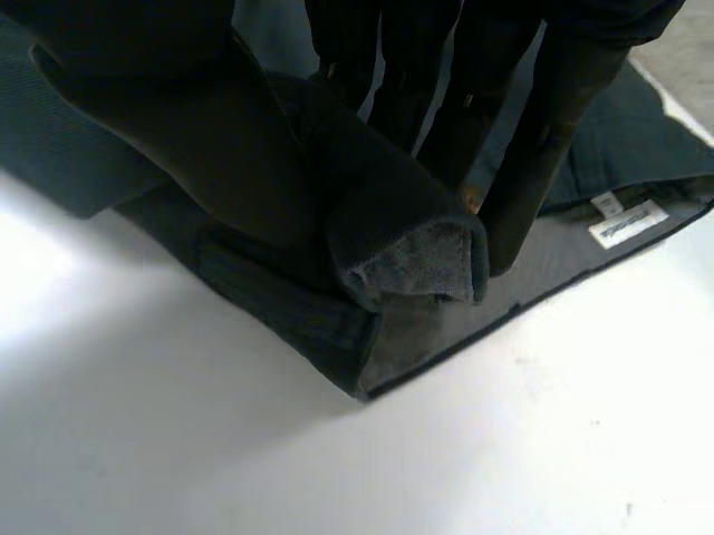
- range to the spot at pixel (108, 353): 12.4cm
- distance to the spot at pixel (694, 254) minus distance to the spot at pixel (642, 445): 13.5cm
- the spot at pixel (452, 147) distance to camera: 14.1cm
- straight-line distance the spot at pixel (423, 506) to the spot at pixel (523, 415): 6.2cm
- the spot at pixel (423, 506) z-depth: 14.0cm
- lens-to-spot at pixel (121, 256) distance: 14.0cm
